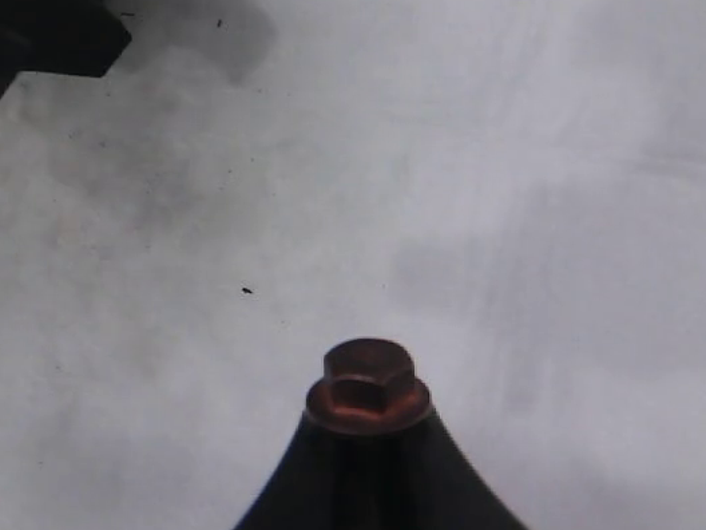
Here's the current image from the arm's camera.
Say which is more distant from the camera: point (637, 473) or the copper bolt at pixel (367, 384).
Answer:
Point (637, 473)
